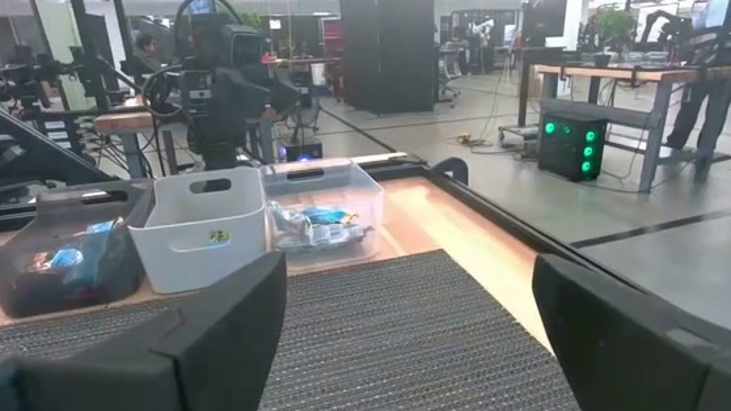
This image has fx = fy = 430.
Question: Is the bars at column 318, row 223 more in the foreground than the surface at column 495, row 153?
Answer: Yes.

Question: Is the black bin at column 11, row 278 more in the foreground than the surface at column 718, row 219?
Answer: Yes.

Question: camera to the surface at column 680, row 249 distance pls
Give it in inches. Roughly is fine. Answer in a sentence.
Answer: The range from the camera to the surface at column 680, row 249 is 86 in.

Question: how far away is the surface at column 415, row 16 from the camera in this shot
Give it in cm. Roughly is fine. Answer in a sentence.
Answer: The camera sees the surface at column 415, row 16 at a depth of 441 cm.

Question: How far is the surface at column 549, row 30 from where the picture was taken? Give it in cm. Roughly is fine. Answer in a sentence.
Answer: In camera coordinates, the surface at column 549, row 30 has a depth of 342 cm.

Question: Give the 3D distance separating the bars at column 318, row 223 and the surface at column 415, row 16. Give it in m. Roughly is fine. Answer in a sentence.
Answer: Measured in 3D, the distance from the bars at column 318, row 223 to the surface at column 415, row 16 is 4.43 m.

